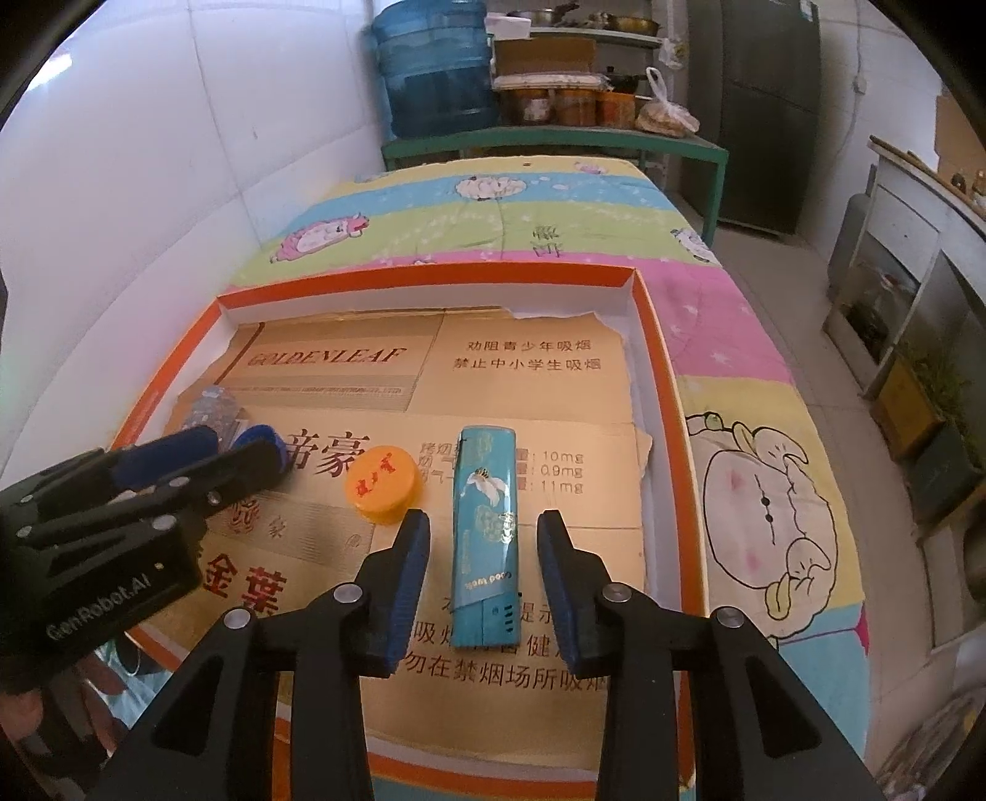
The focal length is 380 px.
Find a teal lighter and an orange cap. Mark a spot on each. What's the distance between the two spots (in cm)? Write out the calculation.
Teal lighter: pixel (484, 536), depth ≈ 12.4 cm
Orange cap: pixel (382, 484), depth ≈ 13.7 cm
Difference in the image plane ≈ 4.1 cm
Depth difference = 13.7 - 12.4 = 1.3 cm
Straight-line distance = sqrt(difference in the image plane^2 + depth difference^2) = sqrt(4.1^2 + 1.3^2) = 4.3 cm
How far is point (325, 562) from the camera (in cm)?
13.3
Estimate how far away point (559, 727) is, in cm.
9.0
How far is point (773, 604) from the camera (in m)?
0.104
